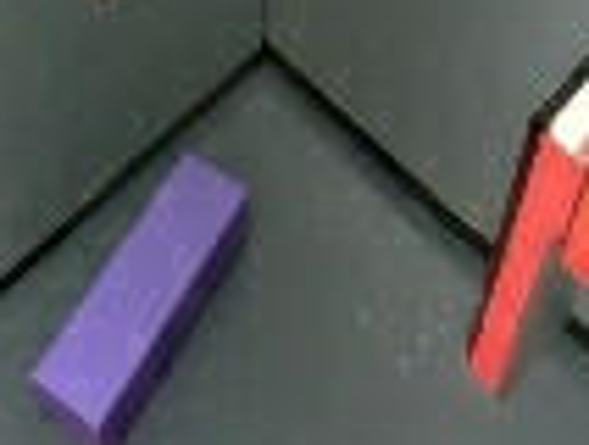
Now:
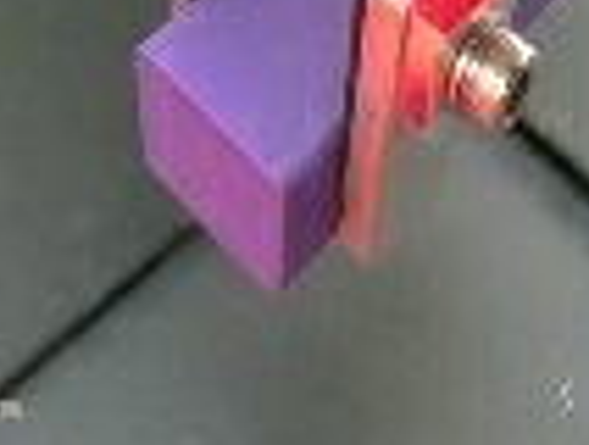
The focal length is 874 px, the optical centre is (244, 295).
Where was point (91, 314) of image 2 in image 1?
[12, 276]
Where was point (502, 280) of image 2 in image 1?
[323, 238]
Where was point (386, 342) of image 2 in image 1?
[233, 286]
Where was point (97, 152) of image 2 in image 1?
[12, 155]
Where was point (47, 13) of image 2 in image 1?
out of view
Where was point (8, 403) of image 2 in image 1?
out of view
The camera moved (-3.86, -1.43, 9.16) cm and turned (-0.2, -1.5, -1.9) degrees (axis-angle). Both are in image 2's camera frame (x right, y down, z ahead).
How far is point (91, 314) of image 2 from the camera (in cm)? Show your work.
In image 1: (12, 276)
Lens distortion: small
Corrected for the turn = (12, 276) rotated by (0.2, 1.5, 1.9) degrees = (37, 266)
Parallax in x = 37 − 91 = -54 px
Pixels from centre = 37 − 244 = -207 px
Depth = (focal length × move right − pixels from centre × move ahead) ÷ parallax = (874 × (-3.86) − (-207) × 9.16) ÷ (-54) = (-3373.64 − (-1896.12)) ÷ (-54) = -1477.52 ÷ (-54) = 27.4 cm
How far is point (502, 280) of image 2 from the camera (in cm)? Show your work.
In image 1: (323, 238)
Lens distortion: small, but non-square pixels can throw off triangulation
Depth by eye ≈ 27.9 cm
